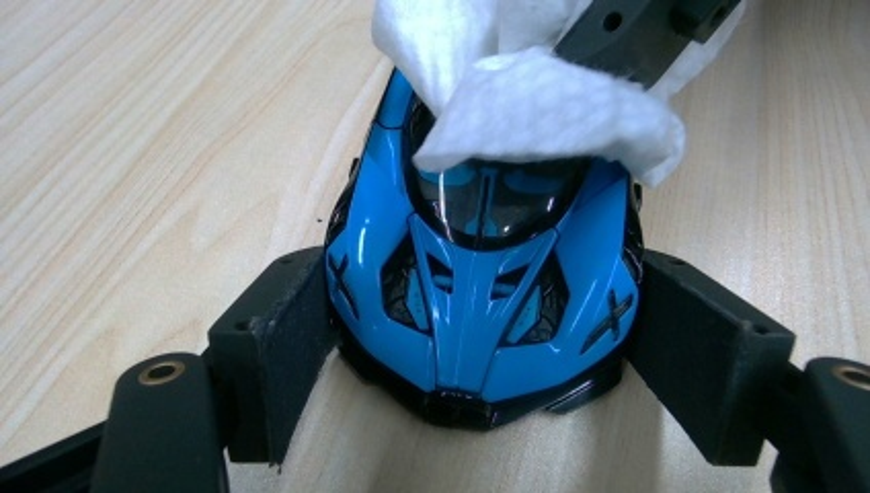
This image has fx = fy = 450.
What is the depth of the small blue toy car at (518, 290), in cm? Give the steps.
Actual size ≈ 6.0 cm
Opposite edges: (333, 211), (626, 336)
Apparent size = √((626 - 333)² + (336 - 211)²) = 319 px
Depth = focal length · actual size / apparent size = 450 · 6.0 / 319 = 8.5 cm
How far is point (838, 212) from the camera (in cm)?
11.6
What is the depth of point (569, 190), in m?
0.087
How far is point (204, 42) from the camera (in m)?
0.174
